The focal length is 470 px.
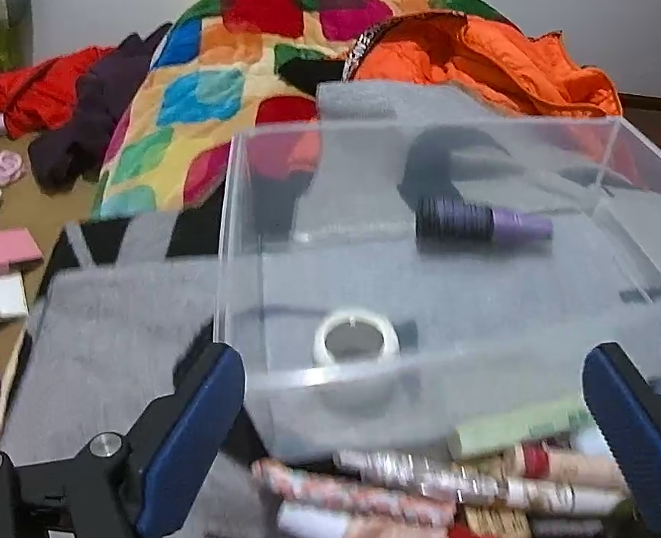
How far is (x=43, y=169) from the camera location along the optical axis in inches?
29.56

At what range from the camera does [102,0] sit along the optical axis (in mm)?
1403

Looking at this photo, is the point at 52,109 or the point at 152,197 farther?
the point at 52,109

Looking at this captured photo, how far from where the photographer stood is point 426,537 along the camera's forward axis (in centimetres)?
14.8

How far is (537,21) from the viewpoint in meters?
1.641

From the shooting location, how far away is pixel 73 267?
272 millimetres

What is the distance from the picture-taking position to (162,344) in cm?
23.2

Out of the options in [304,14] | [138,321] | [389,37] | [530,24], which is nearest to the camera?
[138,321]

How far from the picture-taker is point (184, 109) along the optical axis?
62.0 cm

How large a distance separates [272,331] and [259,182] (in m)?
0.087

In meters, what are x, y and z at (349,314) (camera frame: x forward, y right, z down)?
(0.215, 0.008, 0.021)

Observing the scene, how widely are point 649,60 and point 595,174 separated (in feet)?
7.417

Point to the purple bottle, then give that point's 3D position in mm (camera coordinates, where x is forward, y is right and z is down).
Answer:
(480, 223), at (268, 89, -27)

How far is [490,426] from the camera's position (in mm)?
173

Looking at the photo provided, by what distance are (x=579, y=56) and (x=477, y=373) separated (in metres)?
2.200

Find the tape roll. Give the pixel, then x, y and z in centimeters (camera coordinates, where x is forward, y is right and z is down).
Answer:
(354,337), at (21.1, 1.1, 3.1)

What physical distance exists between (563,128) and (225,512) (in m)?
0.289

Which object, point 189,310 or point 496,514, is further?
point 189,310

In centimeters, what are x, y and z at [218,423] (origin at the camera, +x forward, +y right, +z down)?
(10.2, -2.7, 3.6)
